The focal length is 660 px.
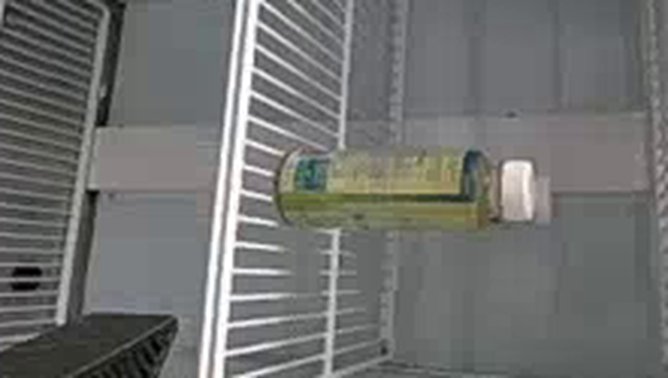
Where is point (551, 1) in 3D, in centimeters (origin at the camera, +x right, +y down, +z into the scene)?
(25.0, -21.5, 71.4)

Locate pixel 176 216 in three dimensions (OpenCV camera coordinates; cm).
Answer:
(-20.2, 3.3, 90.0)

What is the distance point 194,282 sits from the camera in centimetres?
87.7

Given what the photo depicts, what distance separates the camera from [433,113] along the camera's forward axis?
0.765 m

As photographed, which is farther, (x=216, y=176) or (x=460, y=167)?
(x=216, y=176)

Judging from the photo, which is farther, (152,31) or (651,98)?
(152,31)

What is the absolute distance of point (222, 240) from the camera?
430 millimetres

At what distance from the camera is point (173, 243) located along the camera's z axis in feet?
2.939

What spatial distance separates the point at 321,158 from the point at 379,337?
0.975ft

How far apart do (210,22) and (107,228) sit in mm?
312

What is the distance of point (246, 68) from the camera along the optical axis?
0.437 meters

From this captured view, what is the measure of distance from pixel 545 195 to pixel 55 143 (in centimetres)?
64.7

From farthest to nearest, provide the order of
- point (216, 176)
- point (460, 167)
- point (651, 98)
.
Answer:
1. point (216, 176)
2. point (651, 98)
3. point (460, 167)

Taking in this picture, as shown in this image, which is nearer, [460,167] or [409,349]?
[460,167]

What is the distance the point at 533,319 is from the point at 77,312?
0.590m

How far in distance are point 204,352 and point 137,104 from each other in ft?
1.954

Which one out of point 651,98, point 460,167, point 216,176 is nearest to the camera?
point 460,167

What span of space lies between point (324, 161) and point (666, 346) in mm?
387

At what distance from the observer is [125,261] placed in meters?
0.923

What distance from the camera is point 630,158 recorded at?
0.654 m

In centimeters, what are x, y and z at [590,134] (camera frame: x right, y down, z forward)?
(27.4, -5.7, 67.2)

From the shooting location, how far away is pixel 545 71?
717mm

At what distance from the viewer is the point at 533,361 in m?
0.685
